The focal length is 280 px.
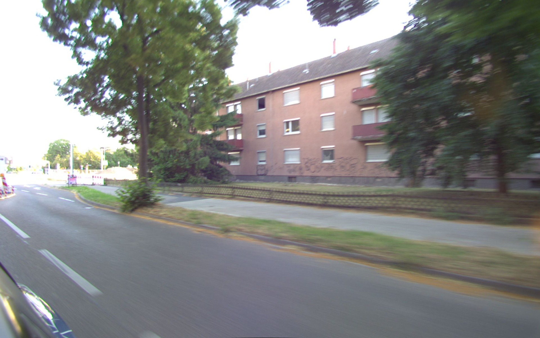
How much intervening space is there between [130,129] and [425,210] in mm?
11998

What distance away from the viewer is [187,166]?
2334 cm

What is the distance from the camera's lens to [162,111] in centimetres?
1249

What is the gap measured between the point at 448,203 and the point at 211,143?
20954 millimetres

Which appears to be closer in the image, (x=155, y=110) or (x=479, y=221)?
(x=479, y=221)

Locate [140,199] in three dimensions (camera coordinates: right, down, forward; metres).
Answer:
(-4.90, 1.21, 10.95)

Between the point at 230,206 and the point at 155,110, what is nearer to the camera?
the point at 230,206

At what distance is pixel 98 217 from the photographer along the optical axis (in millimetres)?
9798

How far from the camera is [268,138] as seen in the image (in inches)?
1126

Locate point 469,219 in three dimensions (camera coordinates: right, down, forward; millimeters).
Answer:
(5263, 1294, 7242)

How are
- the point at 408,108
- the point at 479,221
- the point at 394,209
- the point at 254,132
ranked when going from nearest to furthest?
the point at 479,221 < the point at 394,209 < the point at 408,108 < the point at 254,132

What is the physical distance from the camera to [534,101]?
386 inches

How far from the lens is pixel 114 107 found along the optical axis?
38.2 feet

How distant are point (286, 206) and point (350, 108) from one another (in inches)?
582

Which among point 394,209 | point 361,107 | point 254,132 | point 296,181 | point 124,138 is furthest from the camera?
point 254,132

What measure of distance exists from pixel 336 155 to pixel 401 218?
53.6ft

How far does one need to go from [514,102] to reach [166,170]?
75.4 feet

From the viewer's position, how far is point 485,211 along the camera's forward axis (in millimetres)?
7137

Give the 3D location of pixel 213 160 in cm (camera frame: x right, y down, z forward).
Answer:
(-481, -63, 2572)

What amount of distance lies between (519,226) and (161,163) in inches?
926

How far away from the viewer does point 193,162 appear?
24487mm

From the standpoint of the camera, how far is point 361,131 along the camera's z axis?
21147 millimetres

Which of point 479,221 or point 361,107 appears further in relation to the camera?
point 361,107
